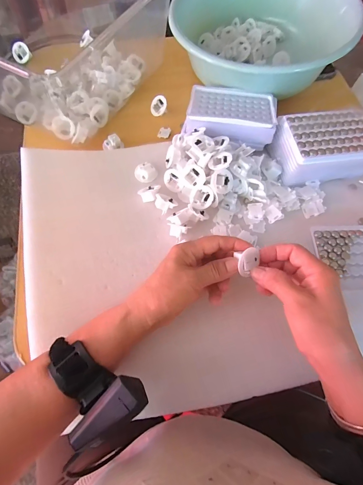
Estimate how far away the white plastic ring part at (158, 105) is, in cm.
45.1
